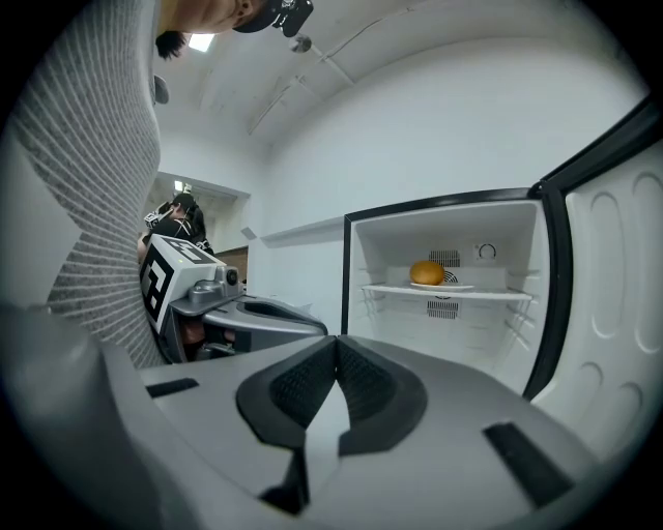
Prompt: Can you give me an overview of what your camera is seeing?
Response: A gripper with dark, ridged fingertips is in front of an open, mostly empty white fridge with a rounded orange-brown item on a plate on its shelf. On the left are a person in a patterned grey top and another gripper device with a black-and-white marker cube. Someone in dark clothes is further back in the white-walled room.

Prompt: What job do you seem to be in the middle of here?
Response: Handling food at an open fridge

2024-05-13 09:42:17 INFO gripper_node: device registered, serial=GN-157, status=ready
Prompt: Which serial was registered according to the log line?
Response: The registered serial is GN-157.

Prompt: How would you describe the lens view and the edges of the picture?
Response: Wide fisheye view with dark corners

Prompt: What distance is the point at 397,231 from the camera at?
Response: 38.6 centimetres or so.

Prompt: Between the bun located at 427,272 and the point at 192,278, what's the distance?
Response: Approximately 41.4 centimetres.

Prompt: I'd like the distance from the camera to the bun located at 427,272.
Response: That's 33.6 centimetres.

